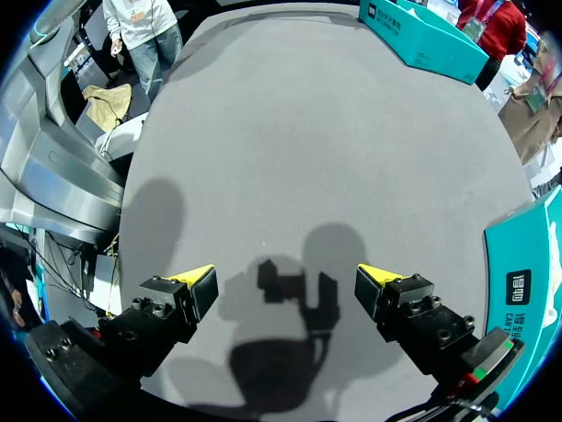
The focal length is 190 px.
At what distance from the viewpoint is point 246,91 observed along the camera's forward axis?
0.30 meters

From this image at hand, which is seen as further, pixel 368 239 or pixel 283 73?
pixel 283 73

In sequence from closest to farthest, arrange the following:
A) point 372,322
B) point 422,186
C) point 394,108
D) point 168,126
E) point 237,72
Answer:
point 372,322 → point 422,186 → point 394,108 → point 168,126 → point 237,72

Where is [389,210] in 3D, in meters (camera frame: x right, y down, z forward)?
(0.137, 0.000, 0.220)

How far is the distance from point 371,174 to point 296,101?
167 millimetres

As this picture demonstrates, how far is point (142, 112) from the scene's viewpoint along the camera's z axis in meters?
1.19

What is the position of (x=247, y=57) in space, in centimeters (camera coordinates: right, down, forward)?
(-7.9, -34.7, 33.8)

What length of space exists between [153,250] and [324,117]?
32.2 cm

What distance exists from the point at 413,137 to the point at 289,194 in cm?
22.5

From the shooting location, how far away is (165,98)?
32.6cm

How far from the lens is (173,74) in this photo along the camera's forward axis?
0.36m

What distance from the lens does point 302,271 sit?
212 millimetres

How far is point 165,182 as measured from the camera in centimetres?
26.2

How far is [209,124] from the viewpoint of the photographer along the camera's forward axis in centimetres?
28.4

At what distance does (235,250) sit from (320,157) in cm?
16.0

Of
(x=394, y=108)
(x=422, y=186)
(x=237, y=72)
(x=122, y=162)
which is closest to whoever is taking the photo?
(x=422, y=186)

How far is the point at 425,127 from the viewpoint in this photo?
0.25 meters

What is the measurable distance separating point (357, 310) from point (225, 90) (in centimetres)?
40.8

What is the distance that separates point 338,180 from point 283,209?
78 mm

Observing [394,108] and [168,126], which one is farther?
[168,126]

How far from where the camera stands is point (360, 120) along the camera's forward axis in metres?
0.26

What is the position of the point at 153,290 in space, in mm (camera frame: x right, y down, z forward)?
(-55, 35, 66)

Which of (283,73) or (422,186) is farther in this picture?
(283,73)
